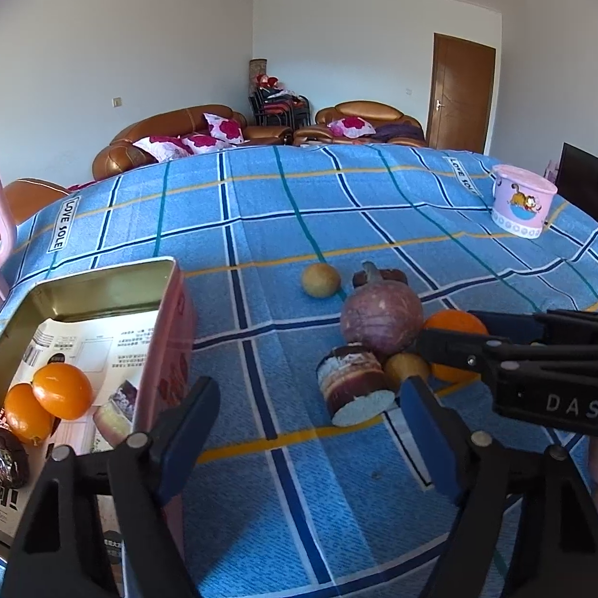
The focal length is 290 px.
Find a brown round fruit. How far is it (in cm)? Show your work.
Pixel: (322, 280)
Edge pixels: (301, 280), (340, 280)
Size in pixels = 340 - 301 = 39 px
Actual size ~ 2.9 cm
Depth = focal length * actual size / size in pixels = 290 * 2.9 / 39 = 21.6 cm
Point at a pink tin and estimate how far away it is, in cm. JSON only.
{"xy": [523, 196], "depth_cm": 29.1}
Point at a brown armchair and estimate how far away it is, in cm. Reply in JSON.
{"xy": [120, 157], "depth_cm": 167.7}
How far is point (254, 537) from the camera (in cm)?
9.5
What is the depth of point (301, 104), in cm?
324.7
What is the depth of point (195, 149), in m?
2.02
